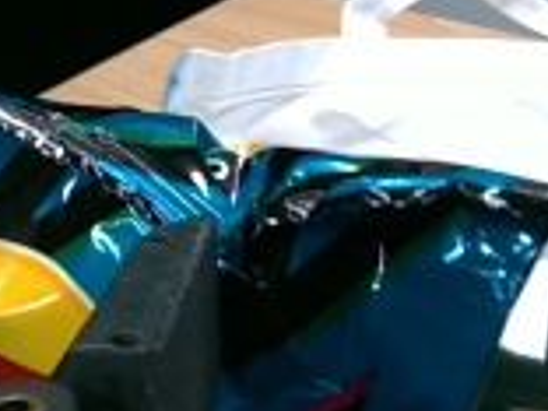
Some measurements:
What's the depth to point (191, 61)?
34.5 cm.
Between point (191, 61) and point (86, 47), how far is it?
127.5 cm.
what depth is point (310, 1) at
67.3 cm.
